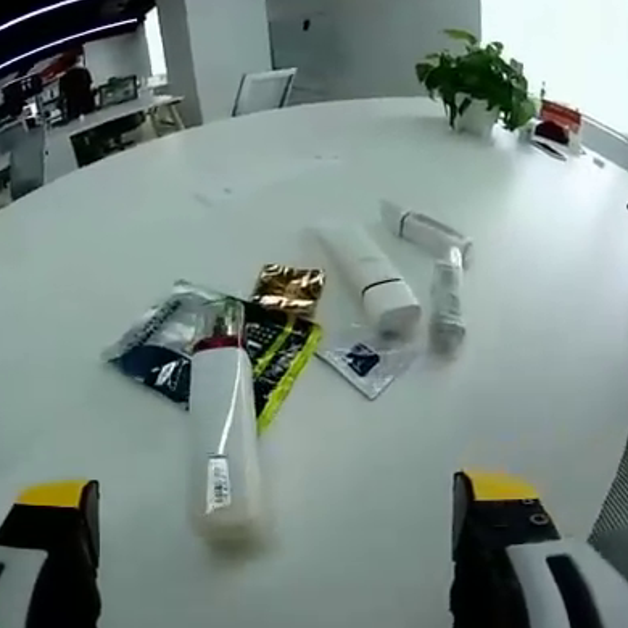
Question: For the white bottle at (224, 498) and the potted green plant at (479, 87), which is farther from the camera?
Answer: the potted green plant

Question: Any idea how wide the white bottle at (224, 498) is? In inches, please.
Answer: approximately 1.5 in

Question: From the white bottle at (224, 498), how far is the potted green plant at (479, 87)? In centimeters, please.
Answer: approximately 105.2 cm

